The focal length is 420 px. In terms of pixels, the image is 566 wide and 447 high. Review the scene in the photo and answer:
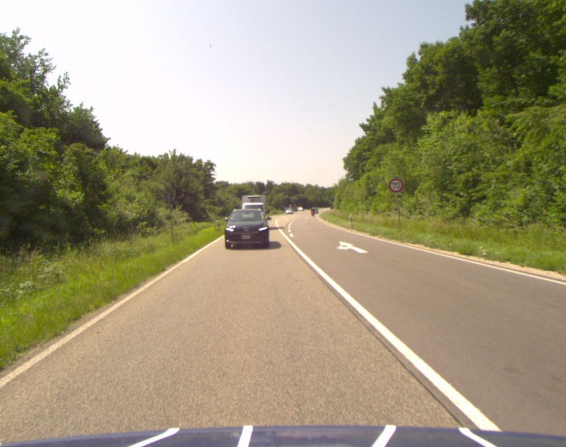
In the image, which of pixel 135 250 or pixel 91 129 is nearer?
pixel 135 250

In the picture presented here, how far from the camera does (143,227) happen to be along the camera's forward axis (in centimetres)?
2516

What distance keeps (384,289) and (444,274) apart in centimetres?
257

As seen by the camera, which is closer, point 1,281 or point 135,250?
point 1,281

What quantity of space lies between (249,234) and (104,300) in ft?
36.3

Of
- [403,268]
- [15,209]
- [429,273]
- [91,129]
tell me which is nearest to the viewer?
[429,273]

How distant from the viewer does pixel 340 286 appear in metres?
9.07

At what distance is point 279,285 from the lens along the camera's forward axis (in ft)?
31.0

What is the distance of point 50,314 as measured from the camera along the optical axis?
22.0 ft

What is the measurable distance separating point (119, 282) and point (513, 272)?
9235 mm

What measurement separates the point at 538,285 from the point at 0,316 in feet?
32.5

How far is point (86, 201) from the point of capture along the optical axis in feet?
57.8

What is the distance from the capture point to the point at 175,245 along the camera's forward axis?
19939 millimetres

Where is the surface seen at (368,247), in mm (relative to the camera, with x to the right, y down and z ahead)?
(3342, 967, 17389)

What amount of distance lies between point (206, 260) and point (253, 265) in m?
2.49

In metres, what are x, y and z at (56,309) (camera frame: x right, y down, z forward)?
(-3.80, 1.44, 6.73)

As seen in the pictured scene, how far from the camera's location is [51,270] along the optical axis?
1009cm

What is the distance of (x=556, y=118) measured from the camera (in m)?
17.4

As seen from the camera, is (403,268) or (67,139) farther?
(67,139)

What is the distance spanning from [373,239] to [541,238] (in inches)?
370

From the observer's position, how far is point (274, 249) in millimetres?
17911

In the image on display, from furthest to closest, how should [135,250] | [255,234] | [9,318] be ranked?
[255,234]
[135,250]
[9,318]

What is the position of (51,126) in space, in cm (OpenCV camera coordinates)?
(-2032, -846, 3491)
